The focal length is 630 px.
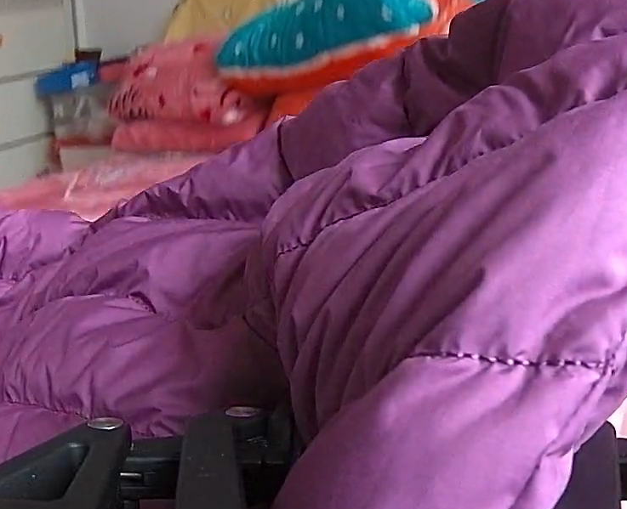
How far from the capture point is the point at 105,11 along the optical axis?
250.6cm

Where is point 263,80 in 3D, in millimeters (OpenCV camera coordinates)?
(-125, -406, 1449)

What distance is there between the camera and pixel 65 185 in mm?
1527

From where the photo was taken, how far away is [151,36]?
2392mm

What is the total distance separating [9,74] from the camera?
241.6cm

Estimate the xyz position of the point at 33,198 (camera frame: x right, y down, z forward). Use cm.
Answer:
(-67.7, -12.9, 141.6)

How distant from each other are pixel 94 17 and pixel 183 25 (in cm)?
67.7

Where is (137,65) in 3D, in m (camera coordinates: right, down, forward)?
(-0.550, -0.564, 1.825)

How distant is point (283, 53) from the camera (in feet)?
4.457

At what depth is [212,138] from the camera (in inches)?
63.94

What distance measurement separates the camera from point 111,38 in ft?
8.305

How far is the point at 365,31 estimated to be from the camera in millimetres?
1180

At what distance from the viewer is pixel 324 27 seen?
1.248 m
